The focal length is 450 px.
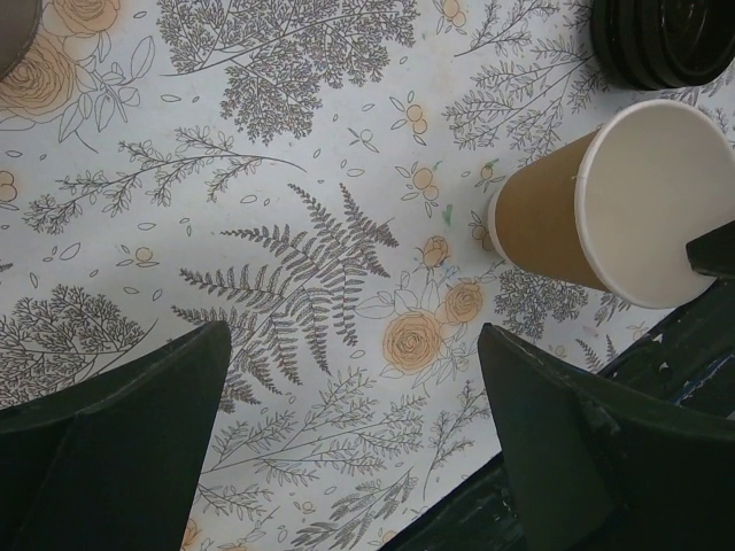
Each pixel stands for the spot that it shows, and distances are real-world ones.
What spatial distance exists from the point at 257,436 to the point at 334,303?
0.089m

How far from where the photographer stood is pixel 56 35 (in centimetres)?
19.6

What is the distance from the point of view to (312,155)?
9.45 inches

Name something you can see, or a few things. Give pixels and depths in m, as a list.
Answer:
- tan takeout coffee [551,224]: 0.192 m
- patterned counter [287,172]: 0.238 m

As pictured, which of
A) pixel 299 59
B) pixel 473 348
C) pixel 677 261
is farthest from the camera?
pixel 473 348

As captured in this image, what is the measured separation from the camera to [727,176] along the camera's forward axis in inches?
7.36

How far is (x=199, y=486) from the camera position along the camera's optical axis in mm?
254

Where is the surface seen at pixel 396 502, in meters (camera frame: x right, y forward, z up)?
(0.026, 0.299, -0.149)

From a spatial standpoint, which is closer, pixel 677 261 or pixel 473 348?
pixel 677 261

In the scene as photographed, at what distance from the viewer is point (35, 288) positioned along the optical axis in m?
0.211

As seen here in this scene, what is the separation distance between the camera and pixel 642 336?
0.346m

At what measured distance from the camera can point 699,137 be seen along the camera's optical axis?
7.17 inches

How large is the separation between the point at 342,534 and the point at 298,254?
18.6cm

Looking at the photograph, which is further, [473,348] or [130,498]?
[473,348]

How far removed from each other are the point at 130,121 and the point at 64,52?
3.7 cm

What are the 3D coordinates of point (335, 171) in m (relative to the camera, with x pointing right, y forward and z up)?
(-0.012, 0.245, 0.059)

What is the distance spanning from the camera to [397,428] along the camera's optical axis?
0.947 ft

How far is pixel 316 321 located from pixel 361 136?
0.107m
